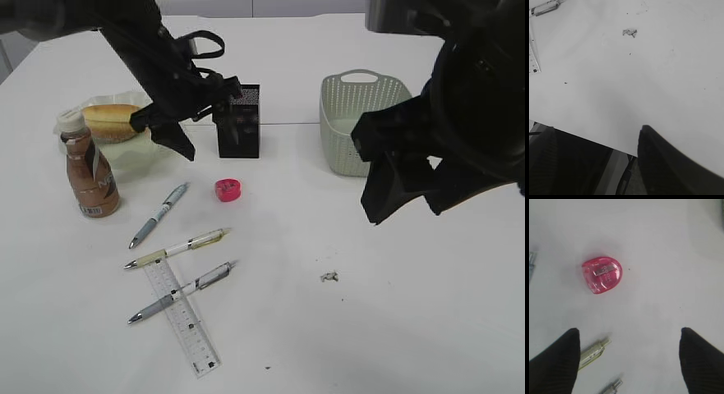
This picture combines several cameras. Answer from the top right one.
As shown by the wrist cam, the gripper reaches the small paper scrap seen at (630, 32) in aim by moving up.
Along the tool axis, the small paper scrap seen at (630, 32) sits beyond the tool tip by 24.1cm.
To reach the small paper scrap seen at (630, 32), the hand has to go right.
